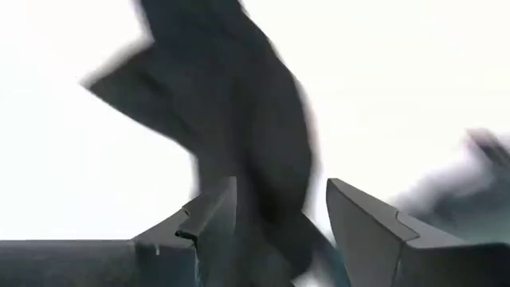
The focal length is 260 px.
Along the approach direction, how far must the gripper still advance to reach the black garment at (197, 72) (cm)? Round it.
28

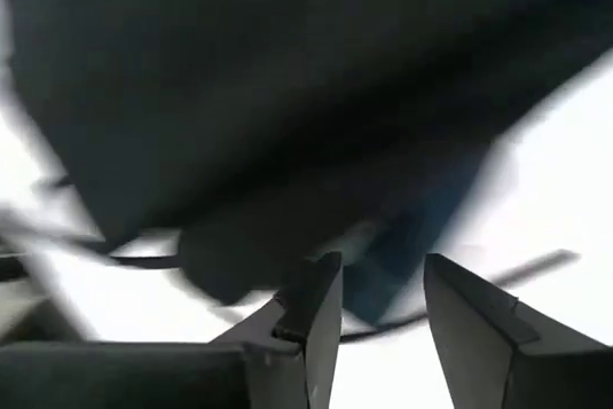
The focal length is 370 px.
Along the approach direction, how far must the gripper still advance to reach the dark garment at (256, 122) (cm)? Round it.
9

